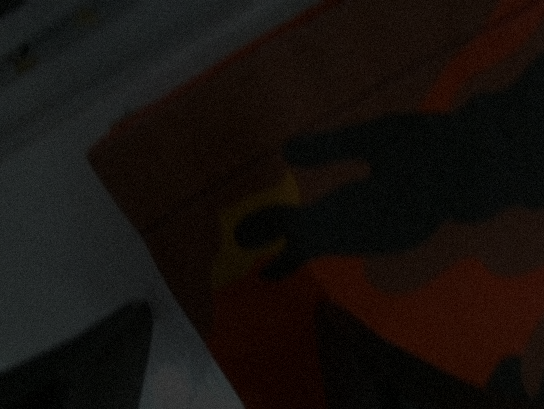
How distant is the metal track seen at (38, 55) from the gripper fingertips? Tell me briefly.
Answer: About 12.2 cm straight-line.
